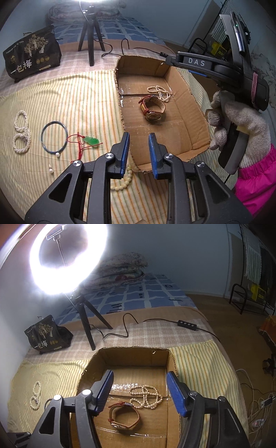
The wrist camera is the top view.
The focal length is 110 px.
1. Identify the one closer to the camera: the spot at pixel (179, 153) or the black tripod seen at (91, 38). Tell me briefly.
The spot at pixel (179, 153) is closer to the camera.
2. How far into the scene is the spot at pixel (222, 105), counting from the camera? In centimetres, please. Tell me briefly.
About 10.6 cm from the camera.
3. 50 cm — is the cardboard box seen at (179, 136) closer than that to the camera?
Yes.
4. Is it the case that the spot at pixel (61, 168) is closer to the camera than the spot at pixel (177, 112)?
Yes.
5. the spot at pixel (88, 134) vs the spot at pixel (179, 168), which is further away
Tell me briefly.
Looks like the spot at pixel (88, 134).
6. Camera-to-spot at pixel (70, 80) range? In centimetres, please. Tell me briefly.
It's about 24.3 cm away.
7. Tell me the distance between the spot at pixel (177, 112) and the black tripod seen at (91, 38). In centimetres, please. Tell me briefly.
Roughly 34.0 cm.
